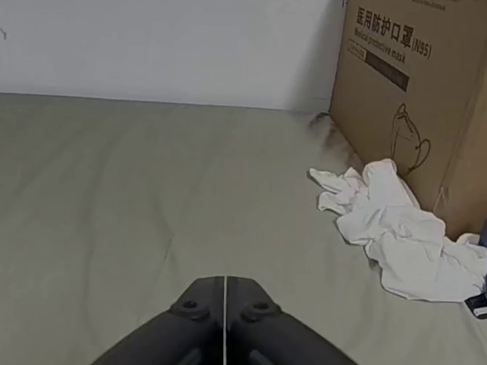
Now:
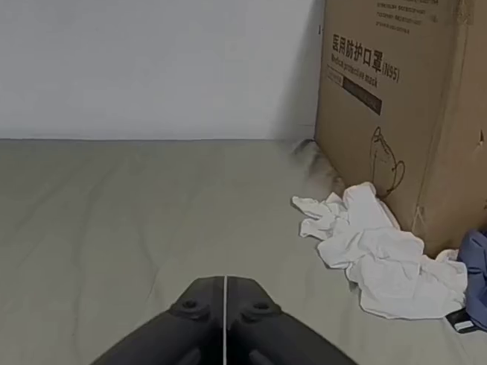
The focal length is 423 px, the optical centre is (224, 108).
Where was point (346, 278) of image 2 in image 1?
[366, 255]
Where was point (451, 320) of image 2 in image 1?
[470, 305]
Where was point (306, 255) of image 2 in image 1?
[325, 232]
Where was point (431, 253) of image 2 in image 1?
[452, 236]
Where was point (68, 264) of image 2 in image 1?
[77, 224]
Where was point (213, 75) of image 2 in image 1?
[231, 40]
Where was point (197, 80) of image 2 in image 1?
[215, 44]
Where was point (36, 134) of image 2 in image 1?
[44, 90]
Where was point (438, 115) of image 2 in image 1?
[471, 95]
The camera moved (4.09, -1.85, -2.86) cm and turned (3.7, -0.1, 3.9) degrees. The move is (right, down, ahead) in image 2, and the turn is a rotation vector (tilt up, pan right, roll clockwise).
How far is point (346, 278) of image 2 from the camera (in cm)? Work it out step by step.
Same point in image 1: (366, 255)
Lens distortion: too large to triangulate
Depth by eye ≈ 59.2 cm
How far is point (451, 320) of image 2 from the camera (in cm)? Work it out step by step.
Same point in image 1: (470, 305)
Lens distortion: too large to triangulate
Depth by eye ≈ 48.2 cm
